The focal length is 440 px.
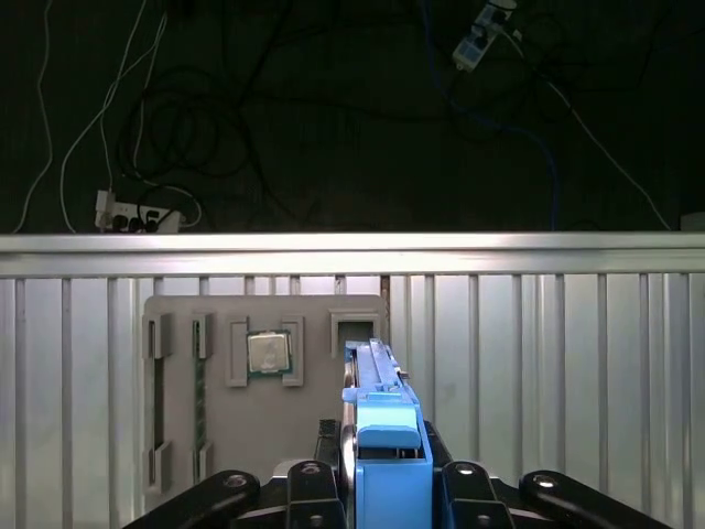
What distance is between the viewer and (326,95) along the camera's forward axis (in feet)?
3.999

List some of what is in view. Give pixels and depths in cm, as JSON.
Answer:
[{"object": "tray", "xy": [292, 423], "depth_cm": 37.4}, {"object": "disk", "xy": [388, 435], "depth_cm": 12.2}]

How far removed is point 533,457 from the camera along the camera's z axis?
1.285 ft

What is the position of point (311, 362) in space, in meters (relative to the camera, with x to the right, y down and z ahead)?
(-0.036, 0.079, 0.374)

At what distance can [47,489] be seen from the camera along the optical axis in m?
0.376

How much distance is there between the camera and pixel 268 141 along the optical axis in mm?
1215

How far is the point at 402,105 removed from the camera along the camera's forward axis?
1.227m

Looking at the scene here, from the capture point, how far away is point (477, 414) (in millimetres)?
390

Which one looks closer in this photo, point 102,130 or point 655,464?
point 655,464

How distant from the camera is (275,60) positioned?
47.81 inches

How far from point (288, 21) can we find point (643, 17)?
3.376 feet

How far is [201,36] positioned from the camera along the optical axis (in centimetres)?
121.3

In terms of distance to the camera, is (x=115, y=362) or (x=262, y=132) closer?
(x=115, y=362)

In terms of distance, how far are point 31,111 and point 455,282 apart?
53.59 inches

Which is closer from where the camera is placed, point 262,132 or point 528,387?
point 528,387

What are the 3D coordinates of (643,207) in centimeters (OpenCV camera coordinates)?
(84.9, -18.3, 125.7)

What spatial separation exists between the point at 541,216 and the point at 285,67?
839 mm

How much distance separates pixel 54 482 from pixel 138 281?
0.189 meters
